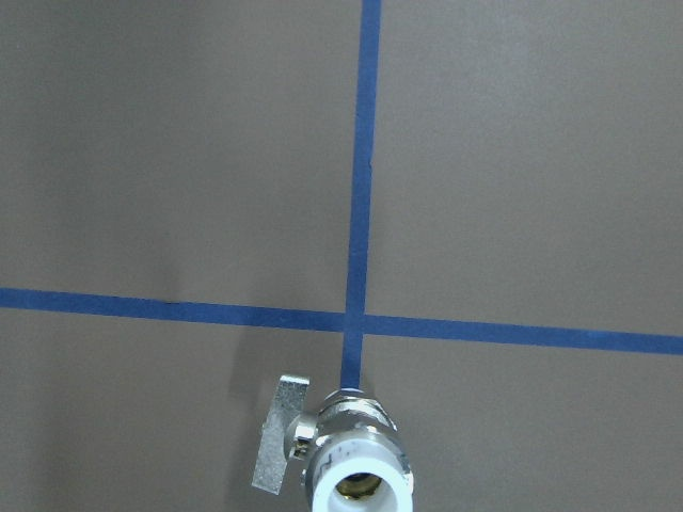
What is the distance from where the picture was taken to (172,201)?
254mm

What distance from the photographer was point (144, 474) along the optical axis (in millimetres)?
253

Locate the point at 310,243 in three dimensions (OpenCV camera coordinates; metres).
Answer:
(-0.016, -0.007, 0.255)

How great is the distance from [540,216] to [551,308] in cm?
4.9

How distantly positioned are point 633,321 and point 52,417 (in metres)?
0.304

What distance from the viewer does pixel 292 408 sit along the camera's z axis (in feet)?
0.674

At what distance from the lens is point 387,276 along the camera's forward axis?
256 millimetres

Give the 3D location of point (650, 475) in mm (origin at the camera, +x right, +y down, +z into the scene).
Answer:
(162, 114, 258)

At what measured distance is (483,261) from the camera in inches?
10.11

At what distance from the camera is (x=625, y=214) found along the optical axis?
0.258 m

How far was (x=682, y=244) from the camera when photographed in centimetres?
25.9

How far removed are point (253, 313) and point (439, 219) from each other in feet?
0.352

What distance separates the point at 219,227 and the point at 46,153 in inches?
3.79

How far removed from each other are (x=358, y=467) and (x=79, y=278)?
0.175 metres

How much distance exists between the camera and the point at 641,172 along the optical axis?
0.259 metres

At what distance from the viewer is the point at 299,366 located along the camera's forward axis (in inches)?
10.03

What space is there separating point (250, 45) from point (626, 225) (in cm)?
21.7

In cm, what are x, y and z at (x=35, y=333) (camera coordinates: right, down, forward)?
(-15.6, 3.8, 25.2)
